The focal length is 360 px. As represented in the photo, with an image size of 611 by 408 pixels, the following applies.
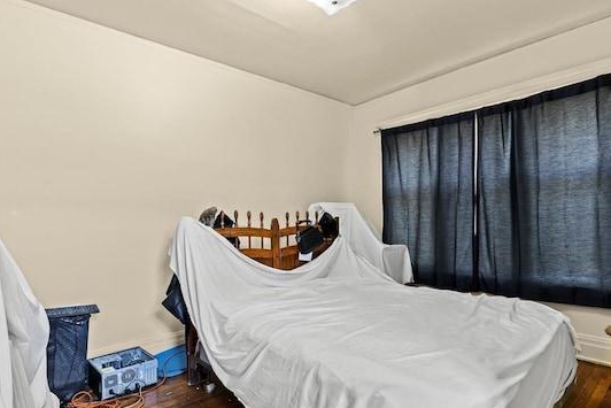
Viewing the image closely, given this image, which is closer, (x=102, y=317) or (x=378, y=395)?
(x=378, y=395)

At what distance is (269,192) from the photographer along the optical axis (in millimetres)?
3925

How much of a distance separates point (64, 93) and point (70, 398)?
7.13ft

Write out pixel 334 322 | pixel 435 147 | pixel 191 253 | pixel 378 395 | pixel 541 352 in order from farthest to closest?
pixel 435 147 → pixel 191 253 → pixel 334 322 → pixel 541 352 → pixel 378 395

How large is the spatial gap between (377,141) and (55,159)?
3277 mm

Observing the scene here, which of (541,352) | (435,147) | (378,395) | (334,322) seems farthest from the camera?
(435,147)

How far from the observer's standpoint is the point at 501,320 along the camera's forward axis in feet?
6.60

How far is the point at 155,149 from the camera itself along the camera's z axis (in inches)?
127

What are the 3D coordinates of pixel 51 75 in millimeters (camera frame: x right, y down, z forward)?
(-1854, -937, 2790)

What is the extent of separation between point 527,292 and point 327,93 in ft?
10.1

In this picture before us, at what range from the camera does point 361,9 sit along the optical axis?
266 cm

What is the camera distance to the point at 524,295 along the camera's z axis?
3051 mm

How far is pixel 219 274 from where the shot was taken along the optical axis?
2575 millimetres

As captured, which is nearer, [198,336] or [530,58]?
[198,336]

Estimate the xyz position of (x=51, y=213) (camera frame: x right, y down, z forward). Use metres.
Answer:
(-1.85, 0.07, 2.74)

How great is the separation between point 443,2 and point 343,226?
205 centimetres

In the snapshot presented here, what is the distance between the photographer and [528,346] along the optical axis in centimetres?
165

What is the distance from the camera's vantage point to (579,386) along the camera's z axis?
2.34 metres

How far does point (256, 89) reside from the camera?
3.90m

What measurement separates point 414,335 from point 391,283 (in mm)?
1334

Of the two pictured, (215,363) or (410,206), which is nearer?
(215,363)

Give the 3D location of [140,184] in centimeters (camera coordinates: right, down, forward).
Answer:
(-139, -16, 314)

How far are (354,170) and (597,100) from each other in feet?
8.78
